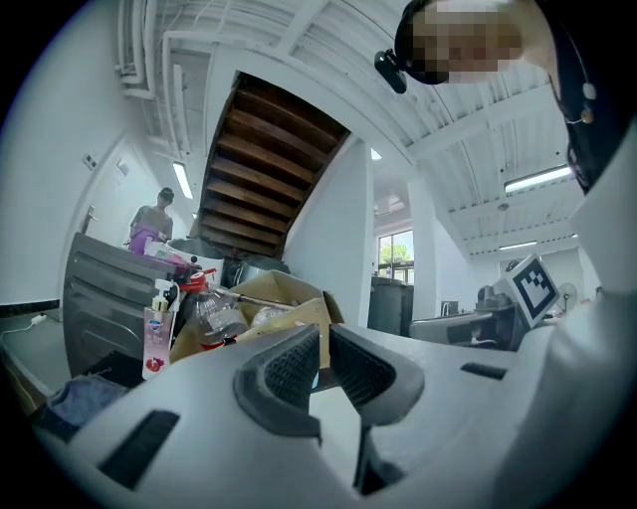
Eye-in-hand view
Which is closer to where the photo was taken from, the point at [311, 201] or the point at [439, 283]?
When the point at [311, 201] and the point at [439, 283] are compared by distance to the camera, the closer is the point at [439, 283].

i need the depth for the point at [445, 222]
Answer in feet.
Looking through the camera, the point at [445, 222] is about 8.2 feet away.

Give the depth of the point at [215, 139] relative to the camera. Answer in feet.
The point at [215, 139] sits 3.6 feet from the camera.

What is the depth value of the point at [223, 219]? Answer in feet.
In this image, the depth of the point at [223, 219] is roughly 6.2 feet.

Is the point at [366, 355] farther from the camera than the point at [368, 316], or is it the other way around?
Between the point at [366, 355] and the point at [368, 316], the greater distance from the camera belongs to the point at [368, 316].

